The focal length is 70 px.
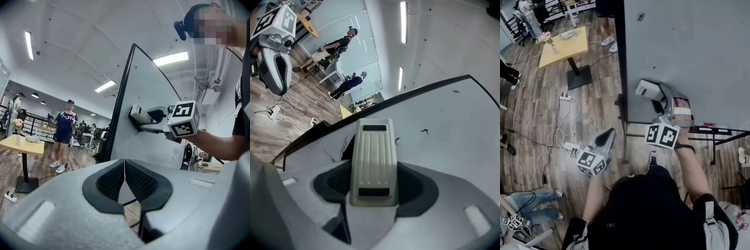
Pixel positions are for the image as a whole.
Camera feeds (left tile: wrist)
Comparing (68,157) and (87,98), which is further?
(87,98)

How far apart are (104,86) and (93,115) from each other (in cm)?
229.4

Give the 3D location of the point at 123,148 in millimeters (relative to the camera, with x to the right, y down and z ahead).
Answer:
(-4, 85, 257)

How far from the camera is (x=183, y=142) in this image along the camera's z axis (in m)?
0.83

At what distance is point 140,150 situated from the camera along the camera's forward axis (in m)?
0.31

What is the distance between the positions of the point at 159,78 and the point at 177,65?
2291 mm

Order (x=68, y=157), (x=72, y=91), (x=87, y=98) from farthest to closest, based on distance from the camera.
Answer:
(x=87, y=98) → (x=72, y=91) → (x=68, y=157)

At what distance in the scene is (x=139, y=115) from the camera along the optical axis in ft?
0.84

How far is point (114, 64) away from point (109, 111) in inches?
107.49

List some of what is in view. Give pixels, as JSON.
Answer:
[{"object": "person", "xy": [63, 130]}]

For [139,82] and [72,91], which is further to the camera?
[72,91]

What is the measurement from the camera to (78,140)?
3.95 meters

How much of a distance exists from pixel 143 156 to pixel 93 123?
4.56 m

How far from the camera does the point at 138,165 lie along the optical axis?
3.50 inches

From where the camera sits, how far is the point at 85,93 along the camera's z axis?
3.63 metres

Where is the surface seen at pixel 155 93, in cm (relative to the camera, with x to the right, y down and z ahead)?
(18.6, -19.5, 41.1)

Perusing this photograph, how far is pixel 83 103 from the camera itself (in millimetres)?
3613

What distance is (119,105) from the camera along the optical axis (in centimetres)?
25.3
